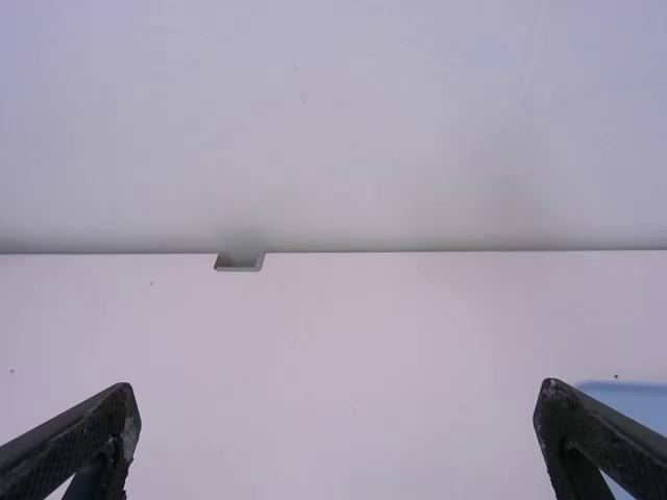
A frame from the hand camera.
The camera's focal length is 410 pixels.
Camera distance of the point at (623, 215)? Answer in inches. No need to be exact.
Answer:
about 18 in
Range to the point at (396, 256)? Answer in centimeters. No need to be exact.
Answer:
about 51 cm
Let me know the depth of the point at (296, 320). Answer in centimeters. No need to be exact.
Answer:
about 46 cm
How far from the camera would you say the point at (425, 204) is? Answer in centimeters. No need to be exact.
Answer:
about 48 cm
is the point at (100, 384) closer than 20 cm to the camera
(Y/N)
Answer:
N
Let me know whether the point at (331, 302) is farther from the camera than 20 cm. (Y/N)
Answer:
Y
